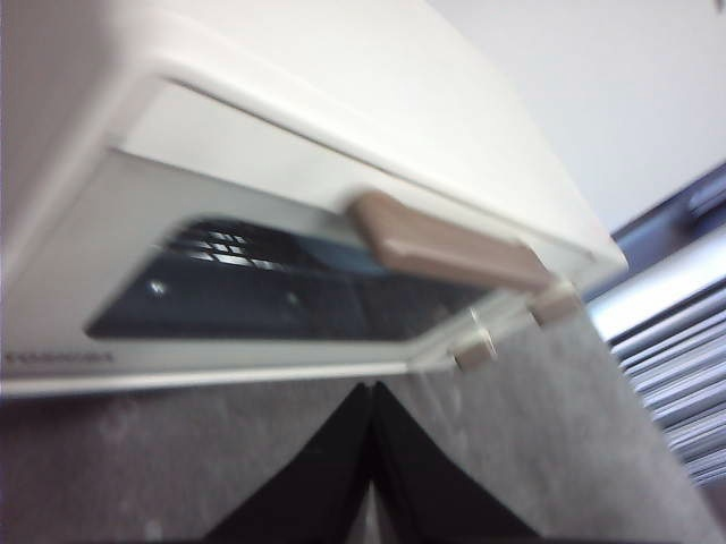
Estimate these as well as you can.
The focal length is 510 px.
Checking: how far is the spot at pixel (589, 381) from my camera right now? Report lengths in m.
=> 0.814
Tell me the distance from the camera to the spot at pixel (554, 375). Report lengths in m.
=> 0.727
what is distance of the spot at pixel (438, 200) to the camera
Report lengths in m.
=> 0.196
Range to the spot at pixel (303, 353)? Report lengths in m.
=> 0.317
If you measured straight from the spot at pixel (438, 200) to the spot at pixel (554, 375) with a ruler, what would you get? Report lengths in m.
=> 0.605
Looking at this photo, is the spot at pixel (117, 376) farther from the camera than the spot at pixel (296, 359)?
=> No
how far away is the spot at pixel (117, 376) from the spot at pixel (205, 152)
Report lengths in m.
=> 0.158
